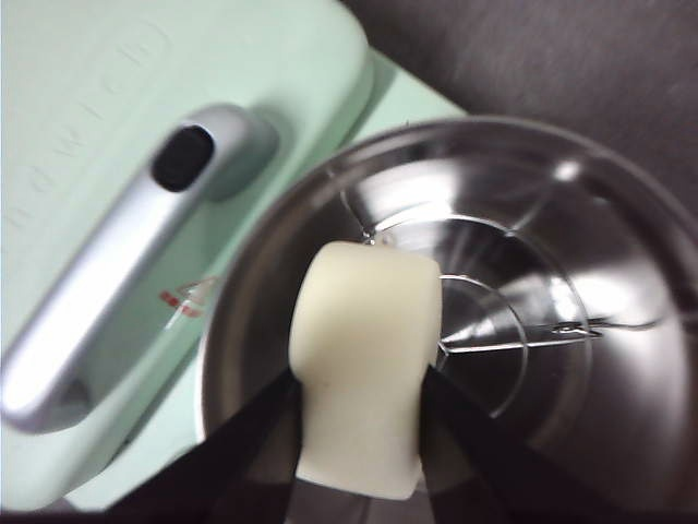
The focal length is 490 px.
<question>please estimate depth for point (x=77, y=128)</question>
<answer>7.9 inches</answer>
<question>please estimate depth for the smooth bun at pixel (x=362, y=377)</question>
<answer>4.5 inches</answer>
<question>please estimate depth for point (x=88, y=278)</question>
<answer>6.5 inches</answer>
<question>please estimate depth for point (x=350, y=308)</question>
<answer>4.7 inches</answer>
<question>please estimate depth for point (x=63, y=325)</question>
<answer>6.5 inches</answer>
